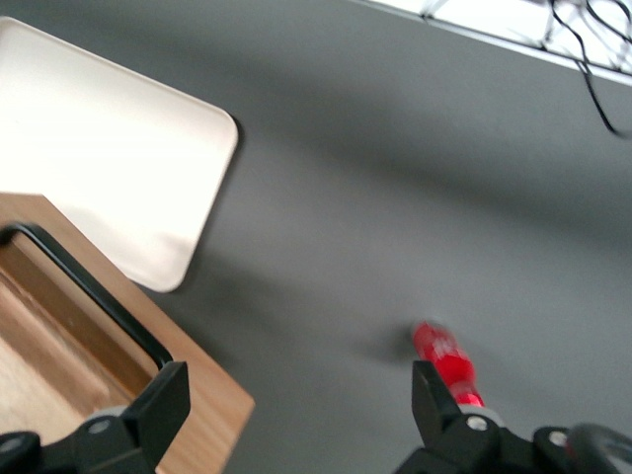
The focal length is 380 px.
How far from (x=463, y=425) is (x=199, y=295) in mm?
500

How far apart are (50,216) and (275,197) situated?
271mm

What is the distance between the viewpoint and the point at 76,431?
9.4 centimetres

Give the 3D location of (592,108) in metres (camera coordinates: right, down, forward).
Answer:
(0.356, -0.170, 0.494)

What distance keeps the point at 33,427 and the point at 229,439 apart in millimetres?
135

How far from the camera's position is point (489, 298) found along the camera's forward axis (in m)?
0.523

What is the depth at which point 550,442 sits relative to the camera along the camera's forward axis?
88 millimetres

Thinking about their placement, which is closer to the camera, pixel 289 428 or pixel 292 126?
pixel 292 126

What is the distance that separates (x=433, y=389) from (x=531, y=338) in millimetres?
492

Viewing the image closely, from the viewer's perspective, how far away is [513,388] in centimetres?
53.0

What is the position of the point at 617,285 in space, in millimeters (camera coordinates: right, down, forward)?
(402, 65, 510)

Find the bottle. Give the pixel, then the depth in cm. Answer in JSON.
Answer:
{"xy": [446, 363], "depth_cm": 41.2}

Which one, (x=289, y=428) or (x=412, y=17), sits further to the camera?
(x=289, y=428)

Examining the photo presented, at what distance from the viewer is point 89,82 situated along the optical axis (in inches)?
20.97

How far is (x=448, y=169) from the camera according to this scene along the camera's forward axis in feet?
1.681

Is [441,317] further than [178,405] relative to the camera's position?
Yes

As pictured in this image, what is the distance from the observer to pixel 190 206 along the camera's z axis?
1.758 feet

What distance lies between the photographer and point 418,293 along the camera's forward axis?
528mm
